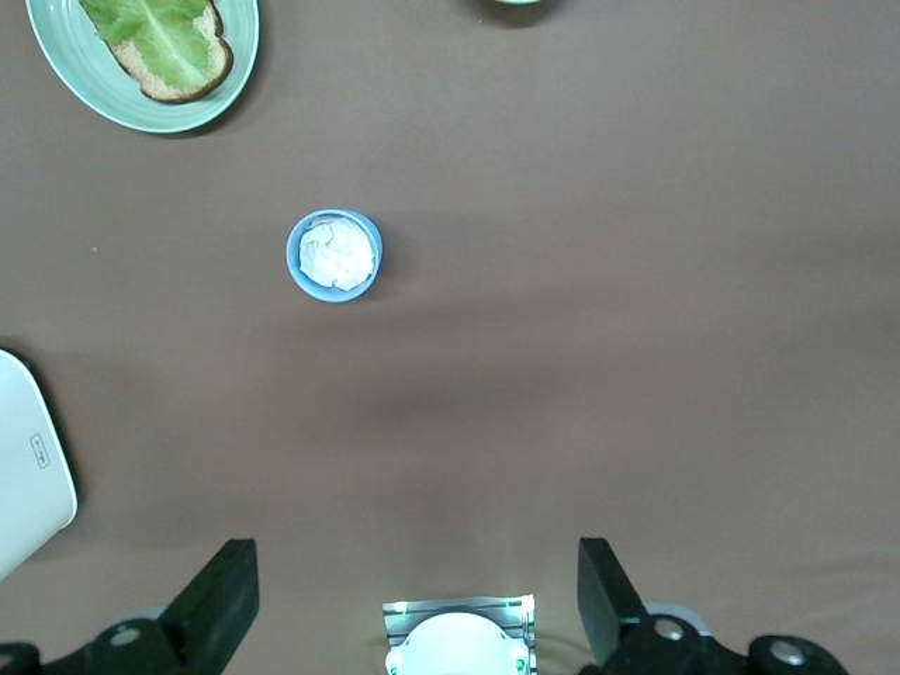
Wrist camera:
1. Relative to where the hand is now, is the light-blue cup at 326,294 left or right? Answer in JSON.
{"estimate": "left"}
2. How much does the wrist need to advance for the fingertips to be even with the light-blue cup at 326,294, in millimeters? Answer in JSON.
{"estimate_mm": 323}
